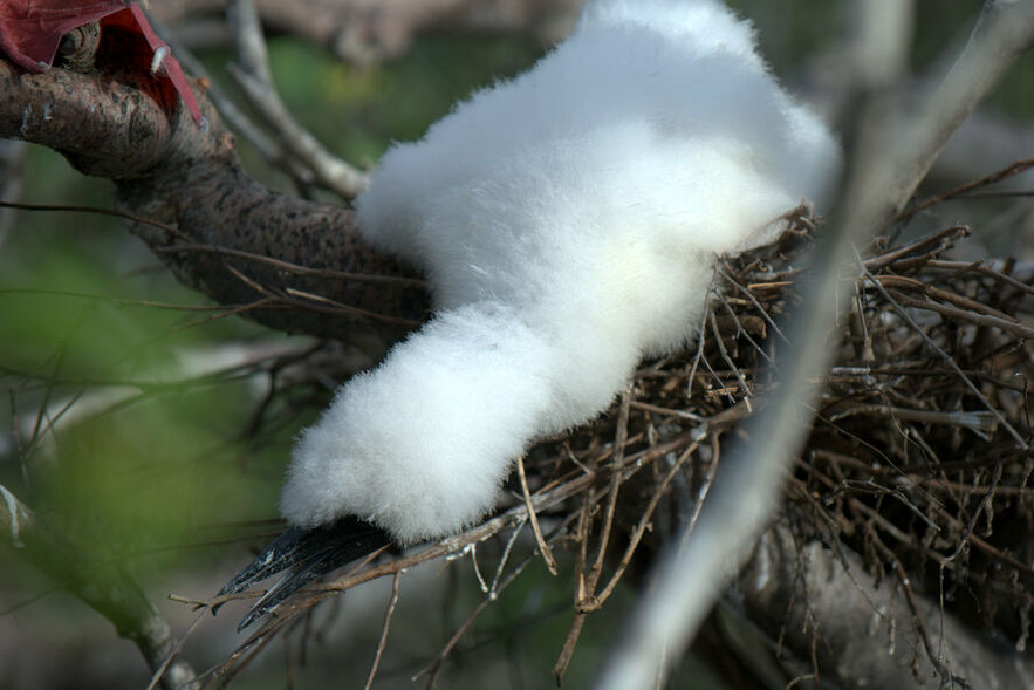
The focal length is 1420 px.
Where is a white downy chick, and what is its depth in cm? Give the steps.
Pixel: (559, 251)
Edge pixels: (320, 524), (746, 25)
Size in the image = sqrt((746 - 320)^2 + (524 - 25)^2) = 656 px
Real size ≈ 35.2 cm
Depth = focal length * real size / size in the image = 1420 * 35.2 / 656 = 76.2 cm
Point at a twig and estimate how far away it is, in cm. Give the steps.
Pixel: (535, 519)
Edge pixels: (519, 456), (553, 575)
Size in the image = sqrt((553 - 519)^2 + (575 - 456)^2) = 124 px
Real size ≈ 6.1 cm
Depth = focal length * real size / size in the image = 1420 * 6.1 / 124 = 69.9 cm
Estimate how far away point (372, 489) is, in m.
0.699
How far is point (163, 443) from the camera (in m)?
0.856
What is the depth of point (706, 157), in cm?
77.9
